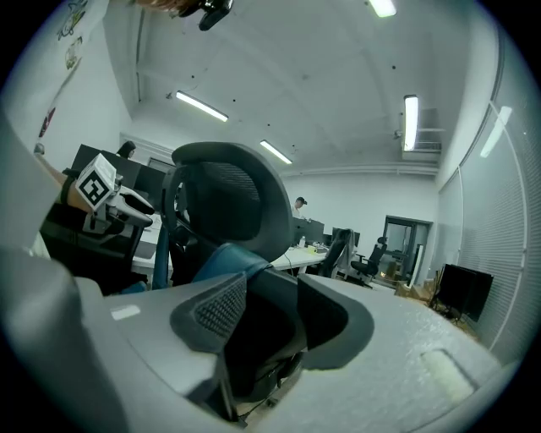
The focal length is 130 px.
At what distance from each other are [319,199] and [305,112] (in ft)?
7.21

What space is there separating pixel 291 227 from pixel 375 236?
3.28 m

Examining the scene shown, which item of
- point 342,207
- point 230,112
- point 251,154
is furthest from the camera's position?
point 342,207

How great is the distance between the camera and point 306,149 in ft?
10.81

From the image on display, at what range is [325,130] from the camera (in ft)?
8.08

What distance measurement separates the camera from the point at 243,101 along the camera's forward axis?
2.16m

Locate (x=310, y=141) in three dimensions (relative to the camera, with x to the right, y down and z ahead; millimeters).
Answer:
(1012, -1794, 2959)

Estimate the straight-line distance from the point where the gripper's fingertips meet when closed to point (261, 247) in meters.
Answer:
0.09

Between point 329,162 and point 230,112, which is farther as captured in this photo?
point 329,162

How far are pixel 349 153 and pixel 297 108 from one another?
5.880 ft

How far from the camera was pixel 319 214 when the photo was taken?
3400mm

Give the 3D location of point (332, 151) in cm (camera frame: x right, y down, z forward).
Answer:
(165.0, -160.9, 305.7)

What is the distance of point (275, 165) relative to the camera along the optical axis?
439.4 centimetres

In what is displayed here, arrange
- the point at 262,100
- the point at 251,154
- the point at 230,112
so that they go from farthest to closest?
the point at 230,112 → the point at 262,100 → the point at 251,154

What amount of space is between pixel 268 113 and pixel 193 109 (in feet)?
5.47

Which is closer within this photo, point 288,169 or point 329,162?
point 329,162

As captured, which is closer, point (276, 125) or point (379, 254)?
point (379, 254)

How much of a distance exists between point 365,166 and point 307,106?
1.92 meters

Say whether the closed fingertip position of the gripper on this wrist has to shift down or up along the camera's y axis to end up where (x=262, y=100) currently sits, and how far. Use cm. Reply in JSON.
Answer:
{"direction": "up", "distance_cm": 227.9}

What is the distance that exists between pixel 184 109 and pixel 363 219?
189.85 inches

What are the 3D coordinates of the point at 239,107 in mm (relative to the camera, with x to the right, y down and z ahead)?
(-694, -2296, 2326)

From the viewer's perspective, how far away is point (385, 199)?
92.45 inches

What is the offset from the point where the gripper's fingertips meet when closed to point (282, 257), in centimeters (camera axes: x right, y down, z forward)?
(10.8, 34.3, 95.8)

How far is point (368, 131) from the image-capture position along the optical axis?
2.03 metres

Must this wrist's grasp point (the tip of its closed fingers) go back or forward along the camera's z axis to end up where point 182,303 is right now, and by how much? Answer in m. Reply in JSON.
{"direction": "back", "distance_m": 0.054}

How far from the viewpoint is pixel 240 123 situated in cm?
279.8

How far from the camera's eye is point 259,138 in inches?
128.96
